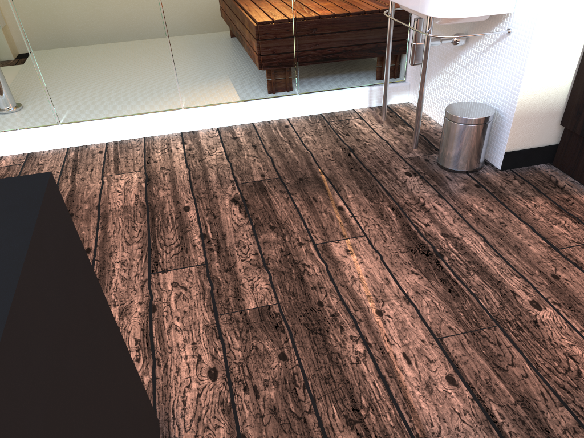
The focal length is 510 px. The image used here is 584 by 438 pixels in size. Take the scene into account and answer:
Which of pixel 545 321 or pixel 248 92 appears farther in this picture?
pixel 248 92

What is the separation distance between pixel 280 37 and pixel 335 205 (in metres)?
1.17

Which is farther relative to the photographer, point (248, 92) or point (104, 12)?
point (248, 92)

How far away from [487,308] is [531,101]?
1.09m

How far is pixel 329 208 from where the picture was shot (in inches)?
86.6

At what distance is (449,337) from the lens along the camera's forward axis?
1.56m

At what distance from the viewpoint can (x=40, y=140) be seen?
2.81 m

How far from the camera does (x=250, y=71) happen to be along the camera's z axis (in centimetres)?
289

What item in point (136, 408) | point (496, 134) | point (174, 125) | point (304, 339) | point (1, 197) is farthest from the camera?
point (174, 125)

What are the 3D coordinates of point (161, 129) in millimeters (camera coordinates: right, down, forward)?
(-761, -637, 2939)

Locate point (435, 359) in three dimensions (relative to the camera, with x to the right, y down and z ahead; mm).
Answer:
(424, 356, 1494)

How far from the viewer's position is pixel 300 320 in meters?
1.65

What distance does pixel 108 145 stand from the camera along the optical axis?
2.87 m

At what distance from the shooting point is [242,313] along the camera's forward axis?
5.54 feet

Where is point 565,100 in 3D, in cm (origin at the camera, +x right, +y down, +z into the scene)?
(122, -62, 225)

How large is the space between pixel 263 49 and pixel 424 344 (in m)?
1.98

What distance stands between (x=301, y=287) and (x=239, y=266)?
0.27 meters

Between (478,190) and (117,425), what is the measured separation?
6.10 feet

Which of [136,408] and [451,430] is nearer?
[136,408]

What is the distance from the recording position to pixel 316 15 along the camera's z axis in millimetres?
2798

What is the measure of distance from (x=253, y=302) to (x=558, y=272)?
108 centimetres

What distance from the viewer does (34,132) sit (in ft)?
9.11

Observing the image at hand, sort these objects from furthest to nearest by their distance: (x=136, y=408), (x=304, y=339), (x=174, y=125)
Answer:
(x=174, y=125) → (x=304, y=339) → (x=136, y=408)
